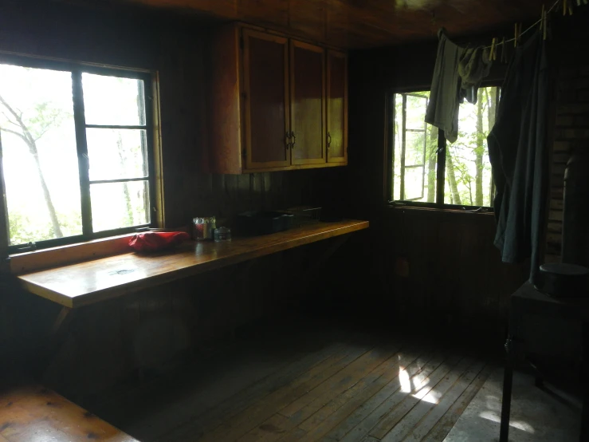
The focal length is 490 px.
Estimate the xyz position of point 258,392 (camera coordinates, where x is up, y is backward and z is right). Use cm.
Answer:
(-100, -286, -21)

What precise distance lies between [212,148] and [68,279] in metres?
1.32

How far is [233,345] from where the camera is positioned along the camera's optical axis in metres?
3.53

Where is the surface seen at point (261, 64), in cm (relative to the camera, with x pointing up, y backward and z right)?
(101, -317, -22)

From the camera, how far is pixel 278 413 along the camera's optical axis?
104 inches

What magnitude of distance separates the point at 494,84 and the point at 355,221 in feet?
4.57

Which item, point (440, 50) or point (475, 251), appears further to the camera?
point (475, 251)

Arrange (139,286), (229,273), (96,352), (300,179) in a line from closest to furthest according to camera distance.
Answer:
(139,286)
(96,352)
(229,273)
(300,179)

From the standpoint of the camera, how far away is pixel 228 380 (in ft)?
9.85

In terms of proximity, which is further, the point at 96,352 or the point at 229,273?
the point at 229,273

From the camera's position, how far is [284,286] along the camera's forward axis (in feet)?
13.4

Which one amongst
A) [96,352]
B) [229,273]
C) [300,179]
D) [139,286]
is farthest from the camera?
[300,179]

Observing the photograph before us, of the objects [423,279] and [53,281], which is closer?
[53,281]

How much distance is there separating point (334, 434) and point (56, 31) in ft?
8.08

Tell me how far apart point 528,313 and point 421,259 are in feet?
5.86

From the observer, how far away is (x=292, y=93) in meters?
3.45

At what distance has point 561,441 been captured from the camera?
2225mm

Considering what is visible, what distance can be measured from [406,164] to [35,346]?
2.90m

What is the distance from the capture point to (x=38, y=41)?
7.91 ft

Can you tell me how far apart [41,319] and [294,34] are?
236cm

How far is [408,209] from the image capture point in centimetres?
392

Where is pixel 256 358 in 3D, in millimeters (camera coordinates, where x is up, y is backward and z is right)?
(-927, -3307, -258)

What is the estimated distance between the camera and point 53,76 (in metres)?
2.56
